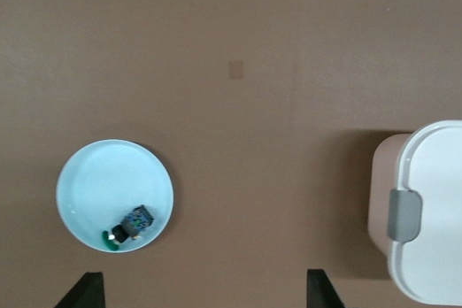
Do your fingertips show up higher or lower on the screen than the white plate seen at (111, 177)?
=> lower
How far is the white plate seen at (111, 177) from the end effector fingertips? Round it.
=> 44 cm
